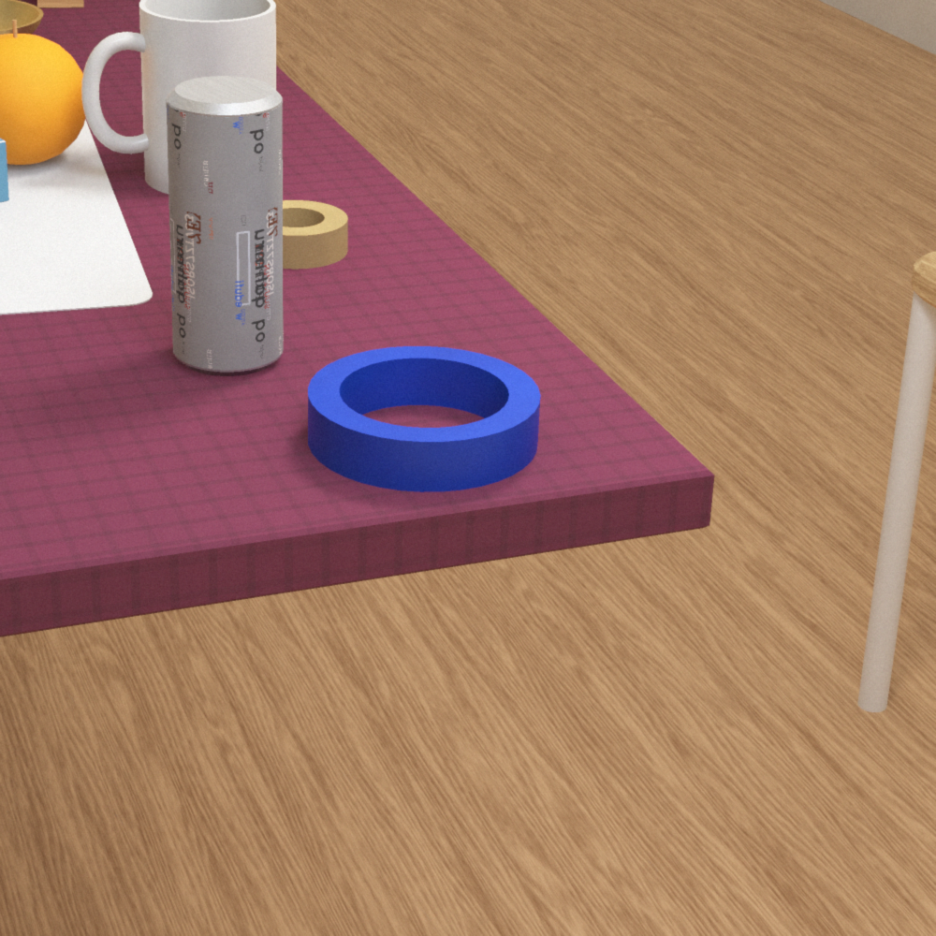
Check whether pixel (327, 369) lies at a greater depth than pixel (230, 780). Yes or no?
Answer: no
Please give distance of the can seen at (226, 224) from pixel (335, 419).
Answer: 4.8 in
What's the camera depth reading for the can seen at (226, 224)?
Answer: 38.8 in
